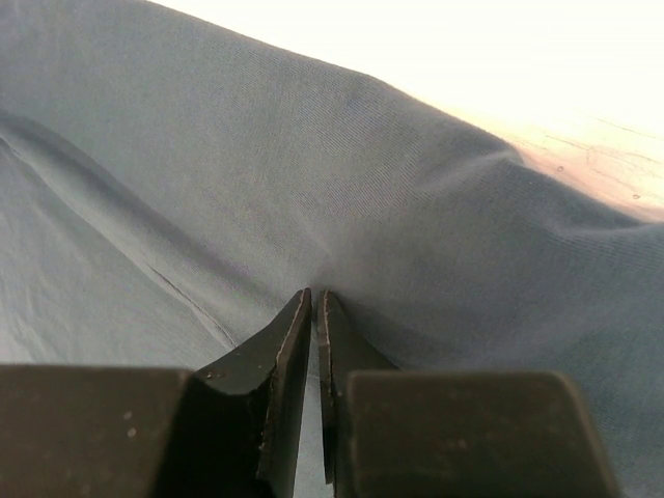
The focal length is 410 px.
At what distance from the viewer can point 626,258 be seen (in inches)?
3.63

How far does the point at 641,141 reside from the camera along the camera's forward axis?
0.317 feet

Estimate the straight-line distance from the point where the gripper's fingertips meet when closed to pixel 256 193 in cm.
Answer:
4.7

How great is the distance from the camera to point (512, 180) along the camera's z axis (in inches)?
4.12

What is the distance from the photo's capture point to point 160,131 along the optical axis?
18.3 cm

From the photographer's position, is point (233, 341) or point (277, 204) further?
point (233, 341)

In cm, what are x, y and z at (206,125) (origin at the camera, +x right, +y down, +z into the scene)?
(-5.2, -5.4, 16.7)

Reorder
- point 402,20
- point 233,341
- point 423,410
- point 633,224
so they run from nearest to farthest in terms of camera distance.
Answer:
point 423,410, point 633,224, point 402,20, point 233,341

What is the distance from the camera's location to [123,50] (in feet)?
0.627

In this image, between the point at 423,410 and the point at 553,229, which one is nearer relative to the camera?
the point at 423,410

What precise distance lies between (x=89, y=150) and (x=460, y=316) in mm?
208

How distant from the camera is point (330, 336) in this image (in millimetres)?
98

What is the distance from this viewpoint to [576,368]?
0.336 ft

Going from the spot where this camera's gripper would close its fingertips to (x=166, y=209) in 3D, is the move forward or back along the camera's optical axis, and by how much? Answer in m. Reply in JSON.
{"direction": "forward", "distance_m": 0.039}

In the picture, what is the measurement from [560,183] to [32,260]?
30.9 cm

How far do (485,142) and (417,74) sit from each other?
0.032 meters

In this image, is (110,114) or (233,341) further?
(110,114)

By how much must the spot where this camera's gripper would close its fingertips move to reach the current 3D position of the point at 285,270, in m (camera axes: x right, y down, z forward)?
(-0.011, -0.011, 0.006)

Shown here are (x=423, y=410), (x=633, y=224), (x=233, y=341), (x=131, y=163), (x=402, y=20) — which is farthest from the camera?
(x=131, y=163)

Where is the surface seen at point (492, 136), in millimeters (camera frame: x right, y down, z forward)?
(43, -32, 109)

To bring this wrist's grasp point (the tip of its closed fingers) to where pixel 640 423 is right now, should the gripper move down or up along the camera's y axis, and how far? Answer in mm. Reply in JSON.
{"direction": "down", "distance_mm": 24}

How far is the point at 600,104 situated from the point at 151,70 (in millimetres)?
175

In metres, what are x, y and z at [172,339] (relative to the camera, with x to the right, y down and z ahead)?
(-0.079, 0.042, 0.199)

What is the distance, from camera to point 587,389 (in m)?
0.101

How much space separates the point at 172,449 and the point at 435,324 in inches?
4.09

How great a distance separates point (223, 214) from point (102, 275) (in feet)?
0.345

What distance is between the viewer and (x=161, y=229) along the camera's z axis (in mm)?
191
